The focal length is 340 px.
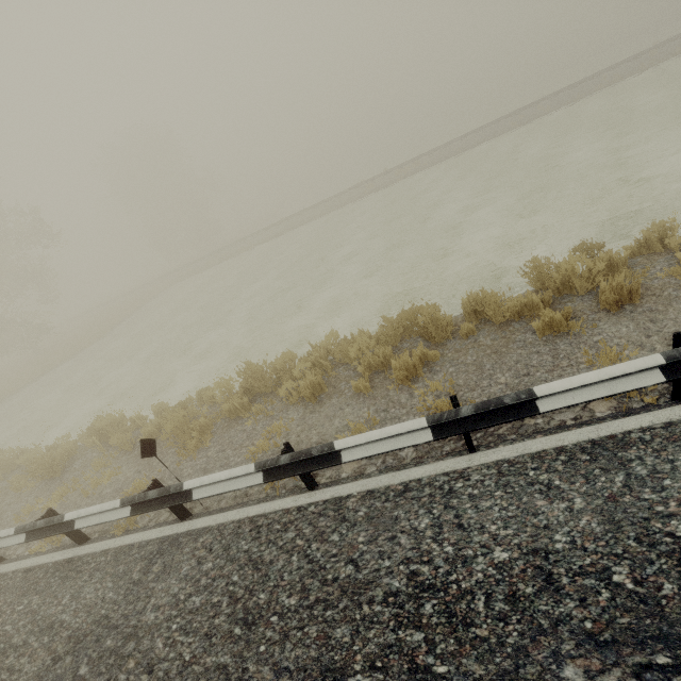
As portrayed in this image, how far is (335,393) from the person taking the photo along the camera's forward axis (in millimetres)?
6059

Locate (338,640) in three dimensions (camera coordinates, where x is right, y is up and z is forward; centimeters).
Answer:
(-1, -238, 271)

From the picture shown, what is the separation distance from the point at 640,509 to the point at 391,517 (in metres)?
2.04

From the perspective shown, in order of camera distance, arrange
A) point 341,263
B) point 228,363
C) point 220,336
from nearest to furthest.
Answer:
point 228,363 → point 220,336 → point 341,263

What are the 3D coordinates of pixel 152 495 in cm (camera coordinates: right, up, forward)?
(-231, -190, 418)

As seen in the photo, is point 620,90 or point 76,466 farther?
point 620,90

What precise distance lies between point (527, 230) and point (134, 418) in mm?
11746

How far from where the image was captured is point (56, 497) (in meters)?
6.95

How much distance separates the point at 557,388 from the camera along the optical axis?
3.02 meters

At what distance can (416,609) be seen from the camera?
267cm

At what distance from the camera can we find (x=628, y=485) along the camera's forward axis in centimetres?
280

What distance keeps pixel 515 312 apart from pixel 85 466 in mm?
9541

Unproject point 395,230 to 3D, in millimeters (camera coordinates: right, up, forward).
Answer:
(2738, 5503, 17016)

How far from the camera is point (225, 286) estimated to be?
23438mm

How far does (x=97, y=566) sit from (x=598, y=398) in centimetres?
635

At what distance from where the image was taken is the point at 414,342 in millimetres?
6414

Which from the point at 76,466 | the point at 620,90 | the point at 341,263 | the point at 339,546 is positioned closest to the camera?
the point at 339,546

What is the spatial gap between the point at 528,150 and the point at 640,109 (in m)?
5.08

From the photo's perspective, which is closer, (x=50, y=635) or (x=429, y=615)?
(x=429, y=615)

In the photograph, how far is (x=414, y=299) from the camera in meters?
9.26

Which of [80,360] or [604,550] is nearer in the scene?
[604,550]
